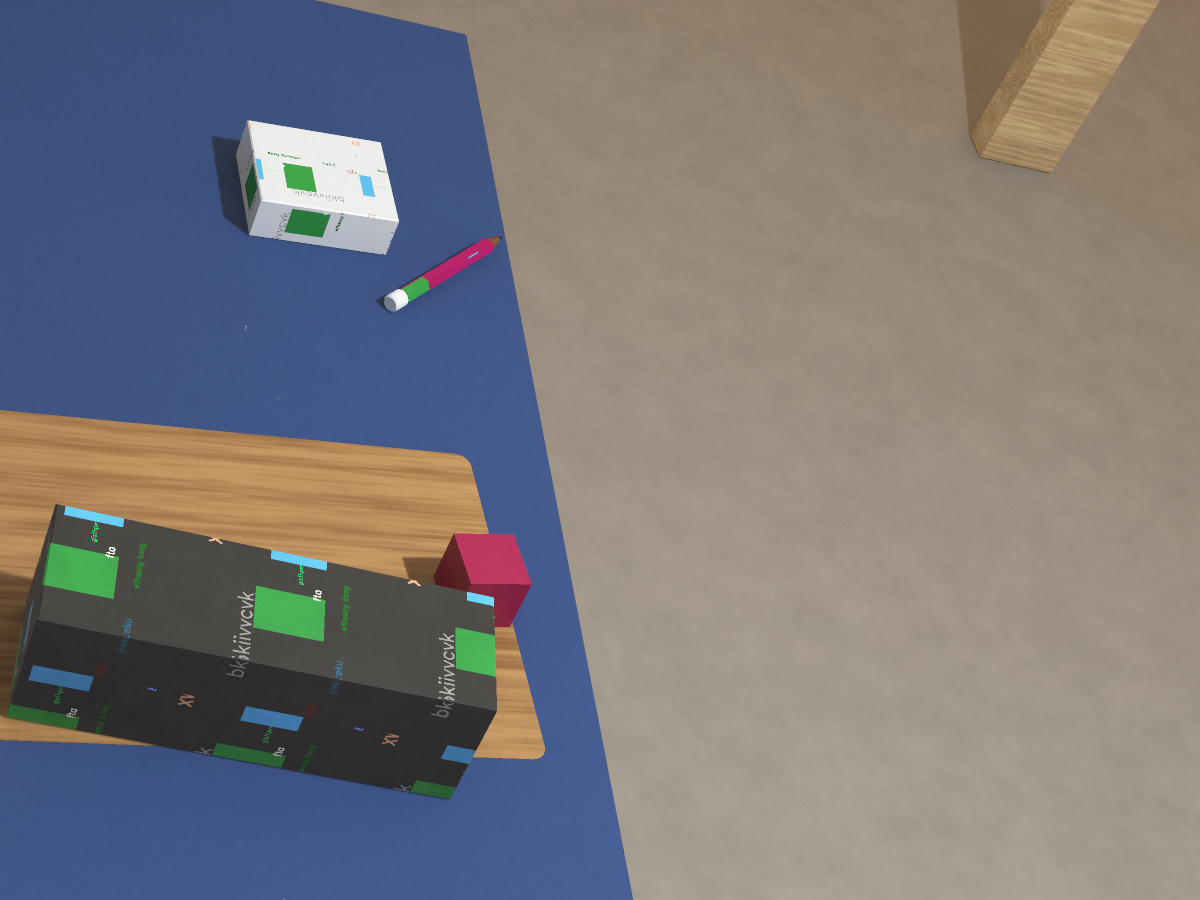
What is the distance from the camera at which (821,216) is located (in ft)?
9.422

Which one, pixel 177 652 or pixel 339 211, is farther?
pixel 339 211

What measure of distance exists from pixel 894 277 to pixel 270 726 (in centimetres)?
192.8

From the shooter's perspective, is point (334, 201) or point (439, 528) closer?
point (439, 528)

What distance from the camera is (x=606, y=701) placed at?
213.2 centimetres

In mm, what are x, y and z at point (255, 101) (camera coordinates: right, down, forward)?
(-212, -215, 1386)

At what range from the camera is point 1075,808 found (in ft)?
7.432

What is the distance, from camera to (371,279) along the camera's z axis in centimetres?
130.5

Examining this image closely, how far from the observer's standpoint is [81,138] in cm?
129.8

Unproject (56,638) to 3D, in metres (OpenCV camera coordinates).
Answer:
(-0.232, 0.080, 0.960)

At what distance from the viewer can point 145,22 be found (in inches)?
55.19

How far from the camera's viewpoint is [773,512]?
95.28 inches

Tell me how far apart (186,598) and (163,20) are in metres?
0.546

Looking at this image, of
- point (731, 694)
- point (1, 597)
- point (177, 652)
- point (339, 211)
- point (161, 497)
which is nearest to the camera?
point (177, 652)

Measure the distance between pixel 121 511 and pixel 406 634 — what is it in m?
0.178

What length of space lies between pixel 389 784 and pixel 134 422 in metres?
0.246

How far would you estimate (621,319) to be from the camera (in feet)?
8.410
